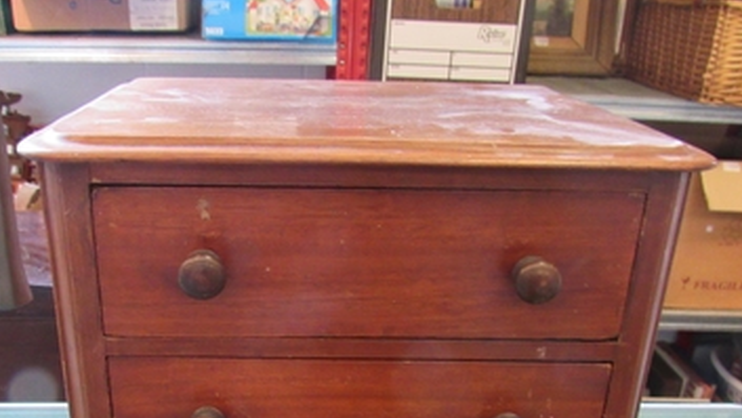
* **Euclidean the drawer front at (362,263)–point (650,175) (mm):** 148
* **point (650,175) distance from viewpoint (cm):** 48.6
